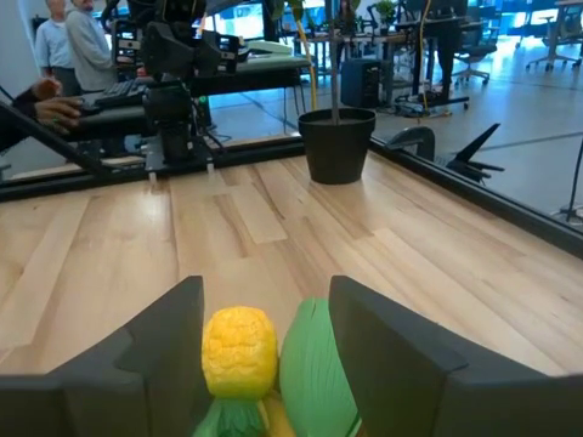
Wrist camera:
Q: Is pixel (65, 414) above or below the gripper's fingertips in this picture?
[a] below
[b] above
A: a
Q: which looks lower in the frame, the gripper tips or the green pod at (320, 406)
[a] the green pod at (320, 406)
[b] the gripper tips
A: a
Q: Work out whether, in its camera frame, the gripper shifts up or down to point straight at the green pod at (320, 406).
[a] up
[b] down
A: b
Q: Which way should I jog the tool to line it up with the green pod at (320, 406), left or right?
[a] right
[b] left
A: a
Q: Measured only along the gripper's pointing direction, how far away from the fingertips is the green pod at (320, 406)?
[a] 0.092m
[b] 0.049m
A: b
